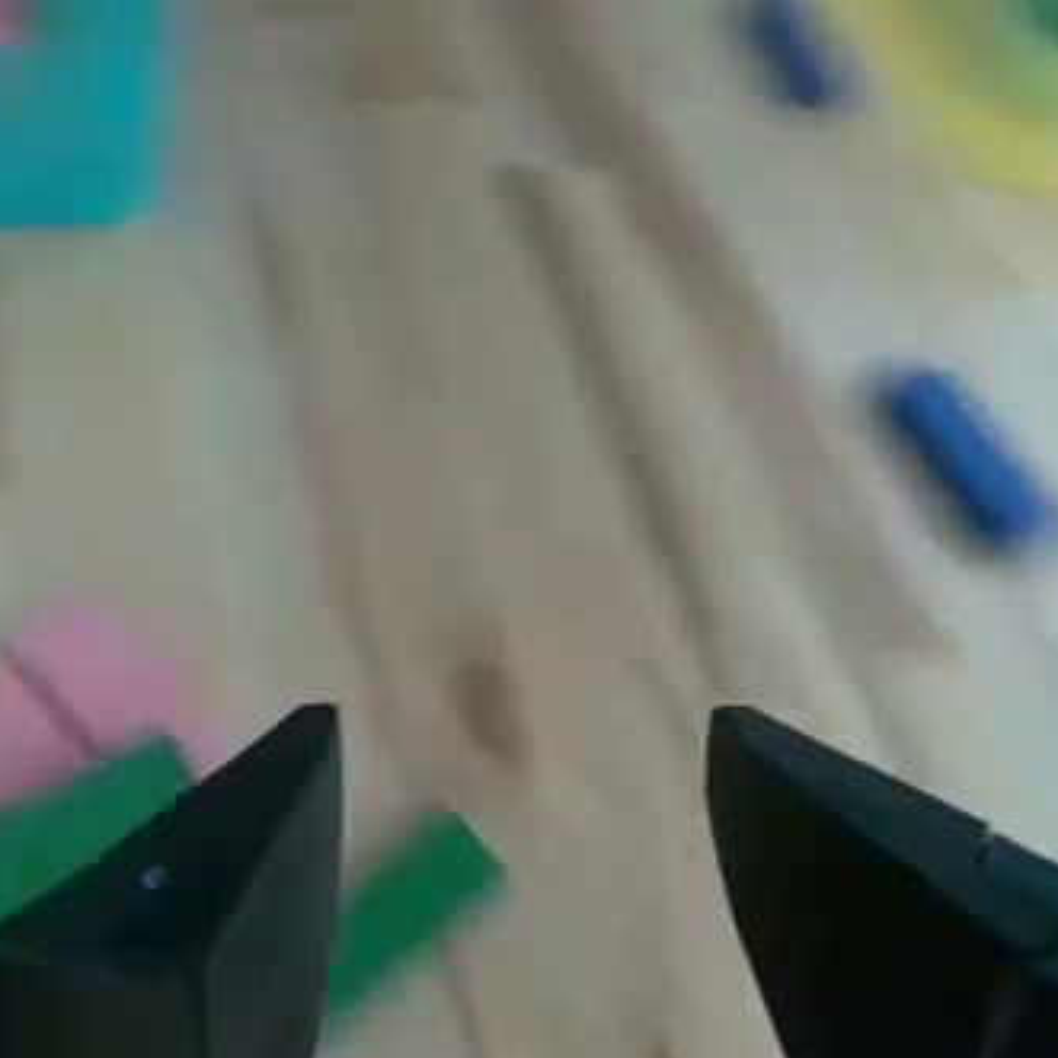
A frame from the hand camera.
I need the actual distance from the blue block at (947, 429) to the green block at (436, 883), not the on-screen one.
[a] 0.472 meters
[b] 0.120 meters
[c] 0.238 meters
[d] 0.060 meters
Answer: c
For my lab report, what is the width of the blue block at (947, 429)?
[a] 0.039 meters
[b] 0.028 meters
[c] 0.055 meters
Answer: b
How far away from the viewer does the blue block at (947, 429) sit?
[a] 0.353 meters
[b] 0.175 meters
Answer: a
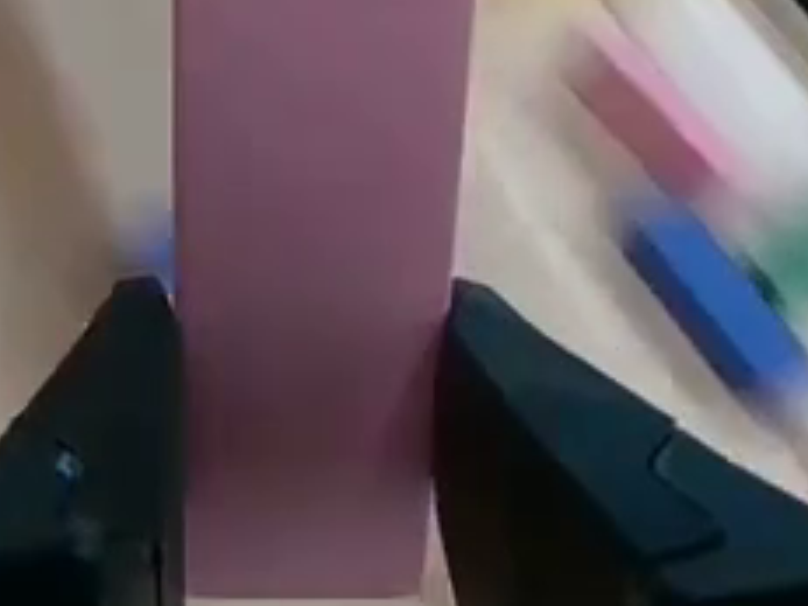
For my lab report, what is the width of the purple-blue block at (732, 327)?
[a] 0.028 meters
[b] 0.039 meters
Answer: a
How far away from the viewer does the purple-blue block at (732, 327) sit?
[a] 0.221 meters
[b] 0.352 meters
Answer: b
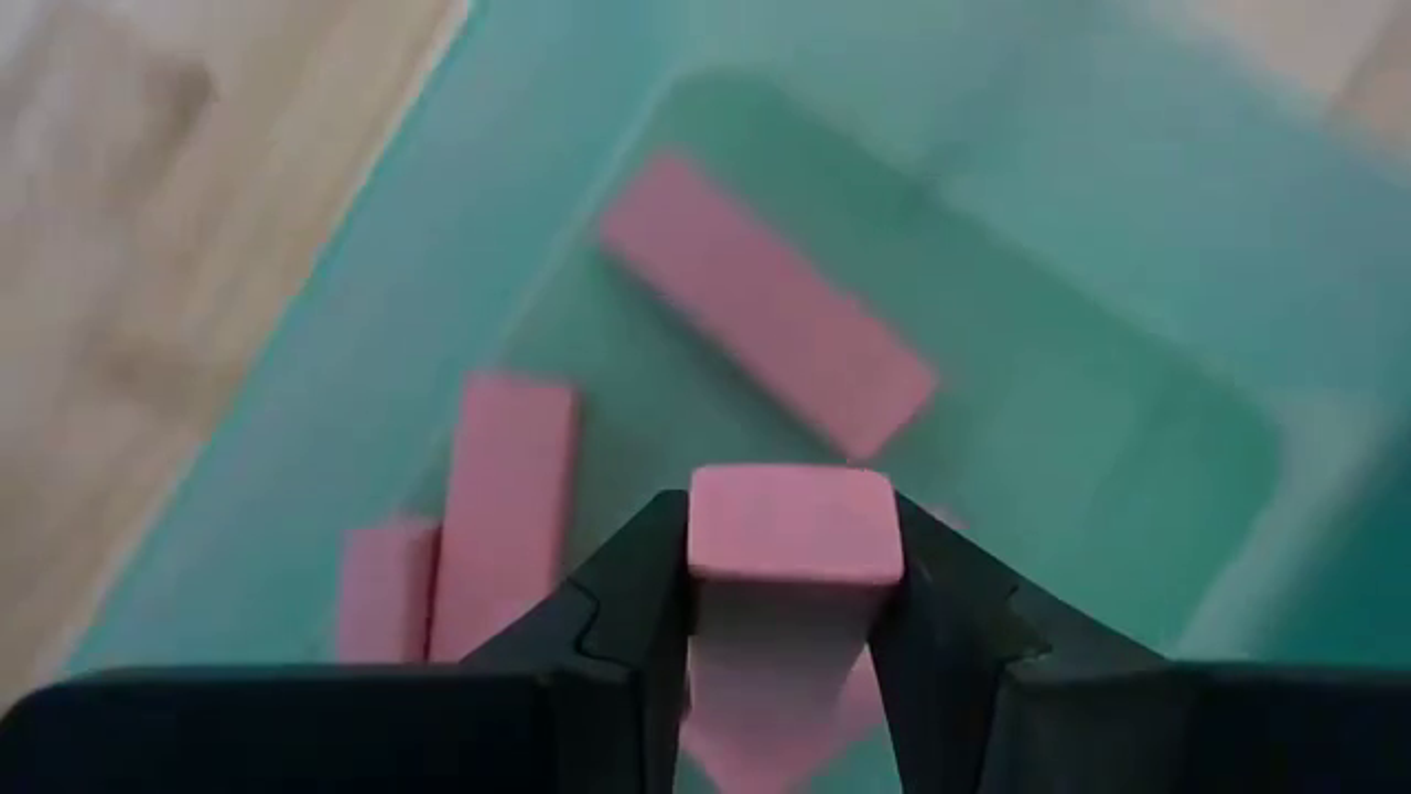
For my lab report, what is the width of the pink block at (728, 272)?
[a] 0.006 meters
[b] 0.012 meters
[c] 0.053 meters
[d] 0.026 meters
Answer: d
How far away from the viewer does the pink block at (728, 272) sit?
[a] 0.152 meters
[b] 0.331 meters
[c] 0.070 meters
Answer: a
